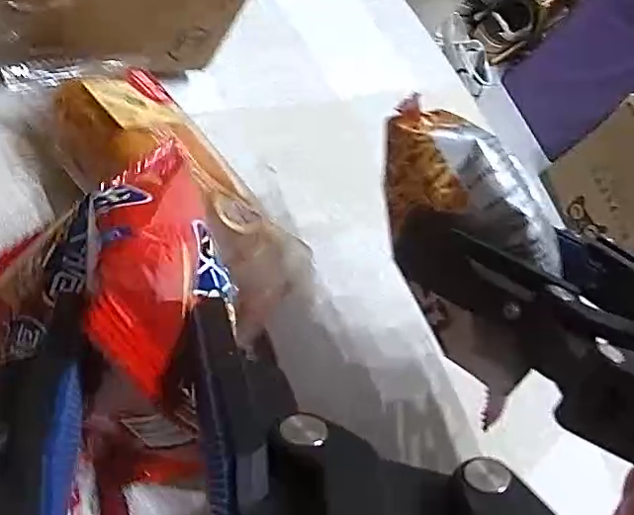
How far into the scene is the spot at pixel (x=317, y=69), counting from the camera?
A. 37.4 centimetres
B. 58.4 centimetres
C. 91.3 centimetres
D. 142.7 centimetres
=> A.
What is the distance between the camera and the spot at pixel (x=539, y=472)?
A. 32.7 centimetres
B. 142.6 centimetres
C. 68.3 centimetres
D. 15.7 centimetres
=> A.
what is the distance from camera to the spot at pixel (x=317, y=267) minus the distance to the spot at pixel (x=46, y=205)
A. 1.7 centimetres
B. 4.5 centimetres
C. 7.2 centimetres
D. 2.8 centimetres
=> C.
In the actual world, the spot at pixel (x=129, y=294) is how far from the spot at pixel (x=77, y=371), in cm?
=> 2.1 centimetres
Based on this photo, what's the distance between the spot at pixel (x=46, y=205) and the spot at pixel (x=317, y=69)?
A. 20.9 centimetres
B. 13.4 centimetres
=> A.
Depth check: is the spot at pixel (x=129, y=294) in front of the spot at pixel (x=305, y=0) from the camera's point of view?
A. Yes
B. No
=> A.
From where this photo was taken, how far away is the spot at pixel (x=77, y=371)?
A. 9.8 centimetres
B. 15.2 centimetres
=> A.
